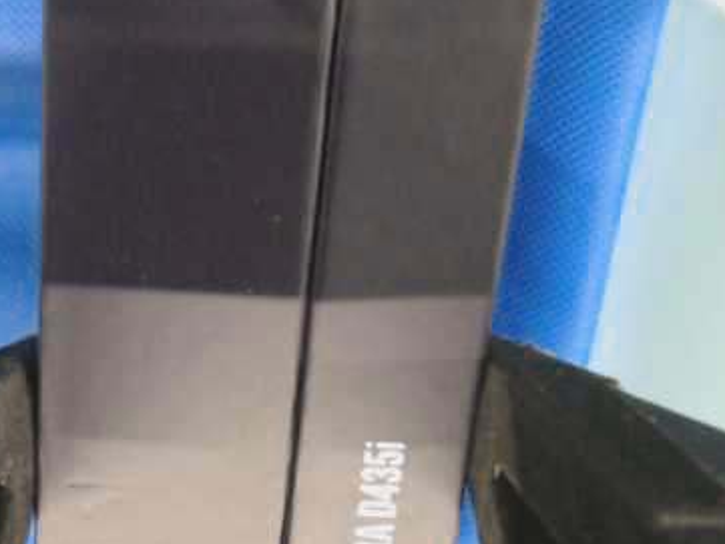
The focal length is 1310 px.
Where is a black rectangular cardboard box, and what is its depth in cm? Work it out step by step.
Location: (288, 334)
Edge pixels: (43, 305), (491, 312)
Span in the image = √((491 - 43)² + (312 - 305)²) = 448 px
True span ≈ 4.8 cm
Depth = focal length · true span / span in the image = 1310 · 4.8 / 448 = 14.0 cm
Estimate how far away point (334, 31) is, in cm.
12.7
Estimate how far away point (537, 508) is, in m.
0.13
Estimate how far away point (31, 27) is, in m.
0.22
